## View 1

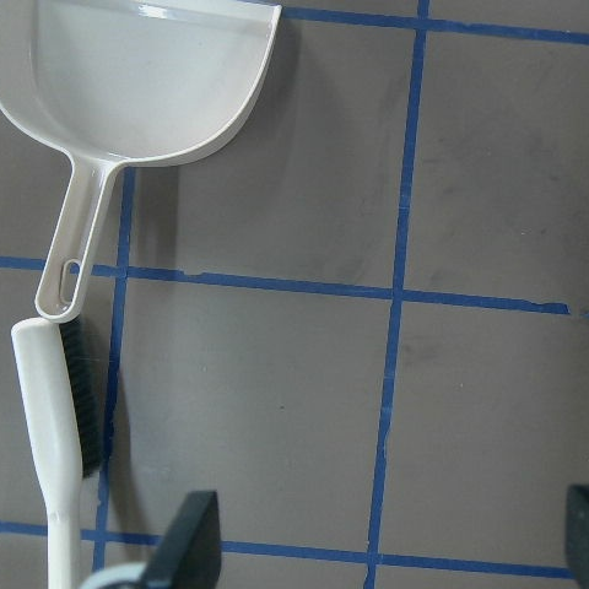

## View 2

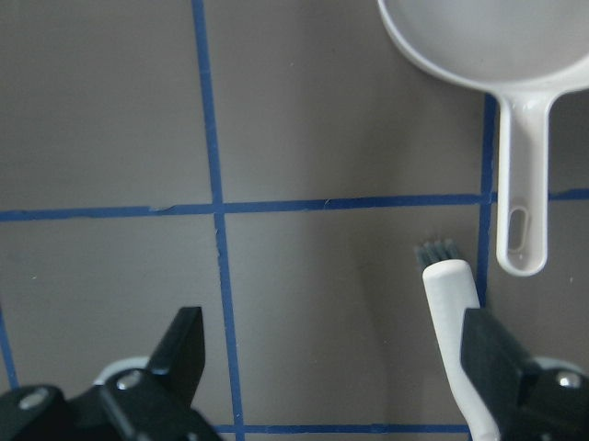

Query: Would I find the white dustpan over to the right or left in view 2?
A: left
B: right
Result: B
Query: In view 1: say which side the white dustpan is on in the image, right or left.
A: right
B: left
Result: B
